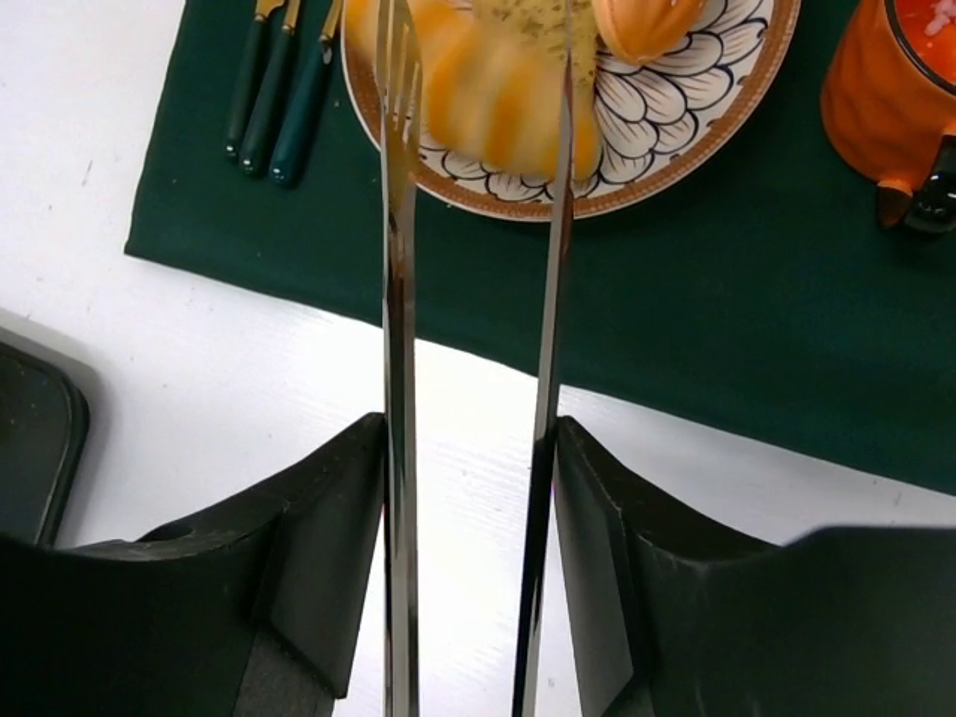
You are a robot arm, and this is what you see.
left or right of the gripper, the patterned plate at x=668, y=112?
right
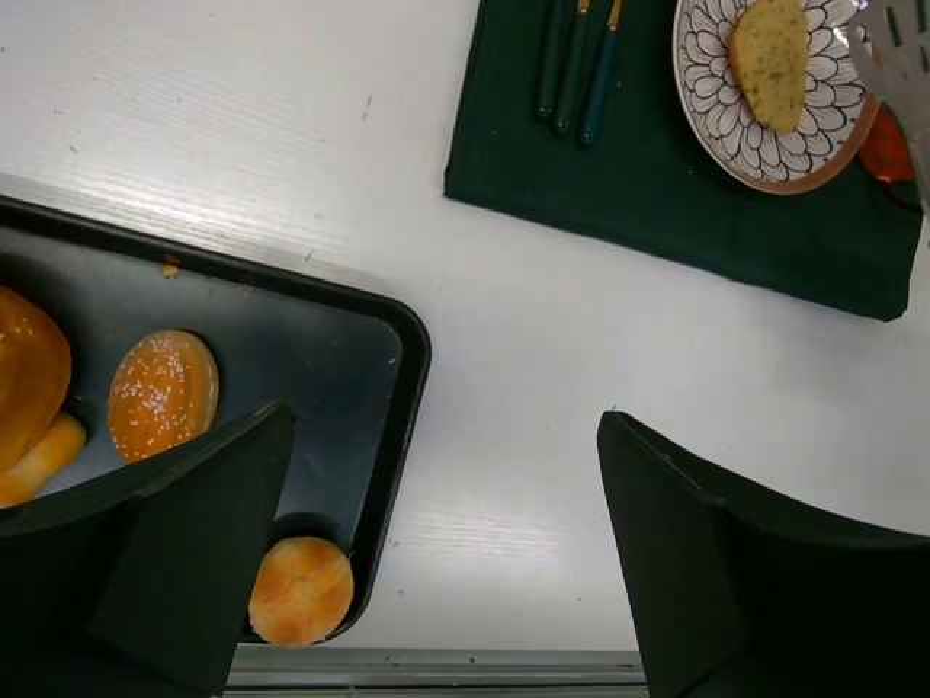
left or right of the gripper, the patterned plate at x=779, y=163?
right
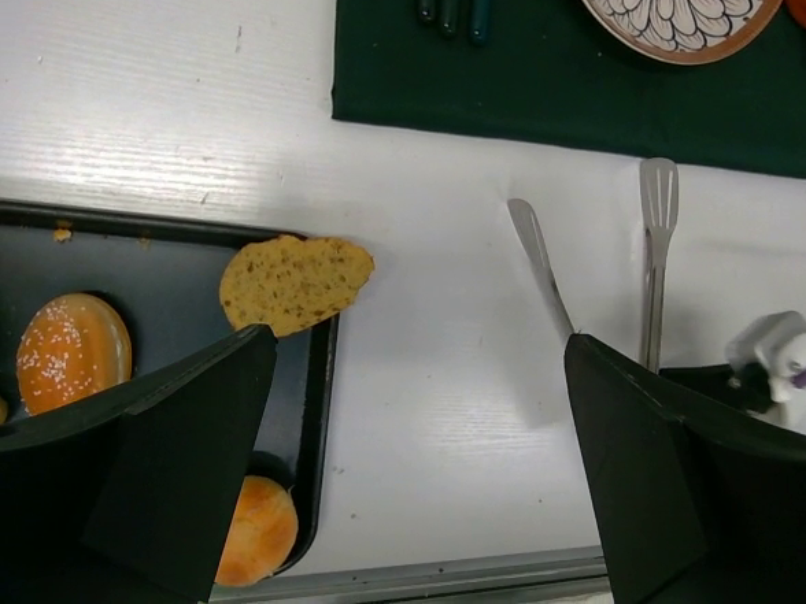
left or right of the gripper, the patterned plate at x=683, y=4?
right
